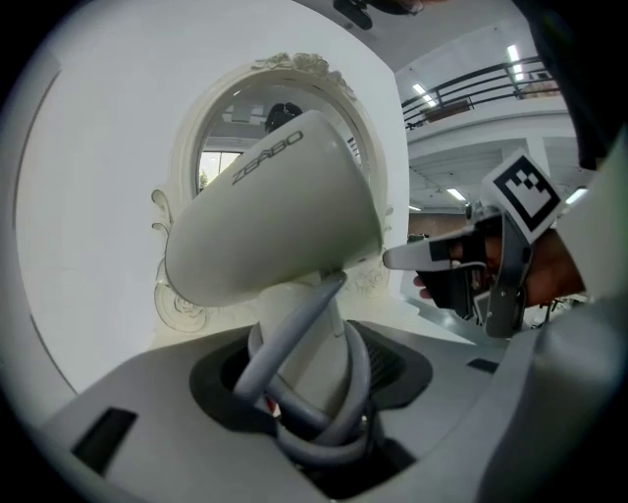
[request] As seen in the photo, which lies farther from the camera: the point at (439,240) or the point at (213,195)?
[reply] point at (439,240)
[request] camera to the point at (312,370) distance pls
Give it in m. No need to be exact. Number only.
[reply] 0.07
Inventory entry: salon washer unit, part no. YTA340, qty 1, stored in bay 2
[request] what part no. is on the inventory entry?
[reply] The part number on the entry is YTA340.
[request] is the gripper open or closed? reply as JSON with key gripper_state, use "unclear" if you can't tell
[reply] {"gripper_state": "unclear"}
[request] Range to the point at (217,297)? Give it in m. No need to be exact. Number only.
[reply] 0.09
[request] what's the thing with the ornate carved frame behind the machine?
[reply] It's a round or oval mirror in a cream-coloured decorative frame.
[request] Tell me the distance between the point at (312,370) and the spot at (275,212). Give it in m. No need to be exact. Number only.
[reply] 0.08
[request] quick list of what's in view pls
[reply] There's a pale machine head with ZEABO on it, thick grey tubes, an ornate mirror, a hand in a device with a black-and-white square marker, a railing and ceiling lights.
